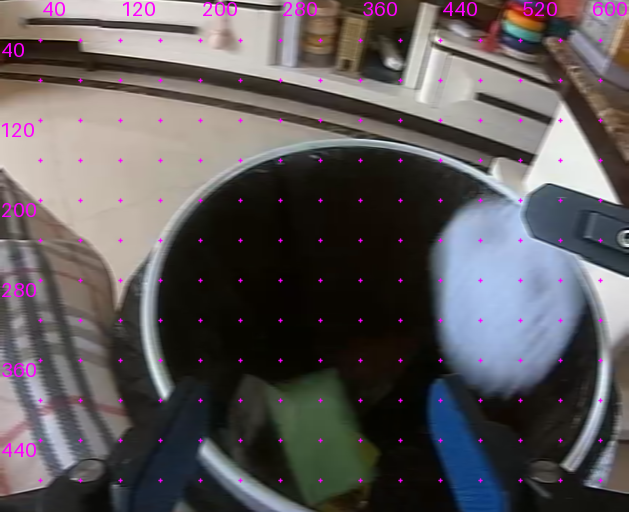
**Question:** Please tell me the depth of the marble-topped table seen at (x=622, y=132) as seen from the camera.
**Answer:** approx. 0.503 m

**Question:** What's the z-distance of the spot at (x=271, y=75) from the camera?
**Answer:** approx. 1.224 m

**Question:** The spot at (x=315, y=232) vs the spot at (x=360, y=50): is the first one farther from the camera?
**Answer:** no

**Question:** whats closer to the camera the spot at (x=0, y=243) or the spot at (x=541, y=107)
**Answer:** the spot at (x=0, y=243)

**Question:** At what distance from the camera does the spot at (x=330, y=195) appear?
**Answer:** approx. 0.253 m

